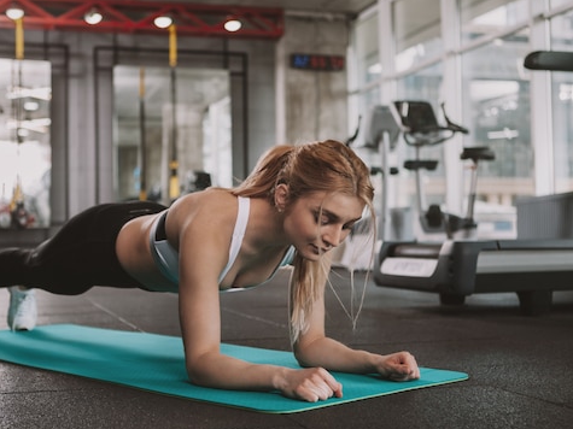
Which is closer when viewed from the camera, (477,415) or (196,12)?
(477,415)

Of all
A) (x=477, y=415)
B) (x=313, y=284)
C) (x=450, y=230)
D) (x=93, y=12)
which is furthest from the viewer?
(x=93, y=12)

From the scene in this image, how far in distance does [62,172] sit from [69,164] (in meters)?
0.14

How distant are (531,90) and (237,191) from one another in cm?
602

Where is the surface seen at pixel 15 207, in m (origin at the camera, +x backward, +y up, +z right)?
(-9.76, 0.08, -3.38)

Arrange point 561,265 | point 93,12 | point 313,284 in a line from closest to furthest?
1. point 313,284
2. point 561,265
3. point 93,12

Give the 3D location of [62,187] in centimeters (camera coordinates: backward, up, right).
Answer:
(-1024, 35, -293)

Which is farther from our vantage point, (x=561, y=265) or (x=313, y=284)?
(x=561, y=265)

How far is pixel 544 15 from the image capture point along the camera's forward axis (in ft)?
23.7

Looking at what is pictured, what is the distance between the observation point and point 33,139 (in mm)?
9877

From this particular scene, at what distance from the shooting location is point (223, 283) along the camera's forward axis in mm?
2089

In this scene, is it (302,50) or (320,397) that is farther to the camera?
(302,50)

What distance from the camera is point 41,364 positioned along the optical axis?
235cm

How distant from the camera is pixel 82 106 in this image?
10.3 meters

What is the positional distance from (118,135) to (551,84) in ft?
18.2

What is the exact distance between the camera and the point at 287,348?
2.79 meters

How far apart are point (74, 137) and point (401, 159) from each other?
13.9 feet

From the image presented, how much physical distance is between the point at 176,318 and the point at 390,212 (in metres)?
4.26

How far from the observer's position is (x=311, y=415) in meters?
1.66

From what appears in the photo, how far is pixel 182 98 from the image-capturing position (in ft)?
34.1

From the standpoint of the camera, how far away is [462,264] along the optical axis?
4.04m

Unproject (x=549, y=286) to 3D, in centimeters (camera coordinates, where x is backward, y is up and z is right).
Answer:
(-405, -36, 132)

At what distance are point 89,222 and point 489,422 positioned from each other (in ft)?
4.40
